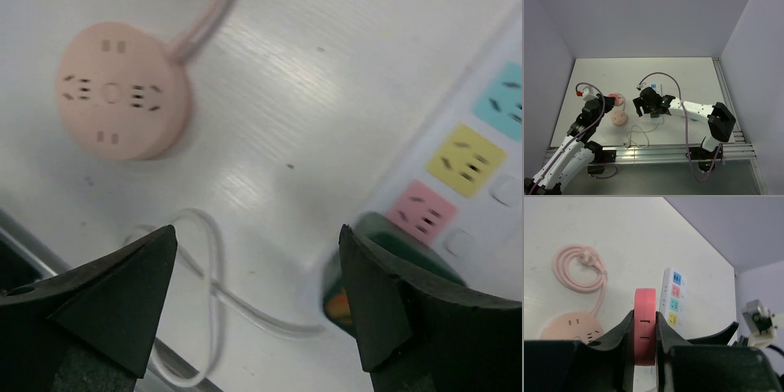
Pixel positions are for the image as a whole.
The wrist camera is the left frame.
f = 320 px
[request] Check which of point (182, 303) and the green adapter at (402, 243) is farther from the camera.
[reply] Point (182, 303) is more distant.
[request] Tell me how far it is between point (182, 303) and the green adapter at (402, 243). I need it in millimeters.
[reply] That's roughly 194 mm.
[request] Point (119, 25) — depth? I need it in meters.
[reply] Estimated at 0.226 m.
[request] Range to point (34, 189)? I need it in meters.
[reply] The depth is 0.297 m.
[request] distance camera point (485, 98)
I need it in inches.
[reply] Around 7.4 in.
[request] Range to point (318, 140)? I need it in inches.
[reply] That's 9.4 in.
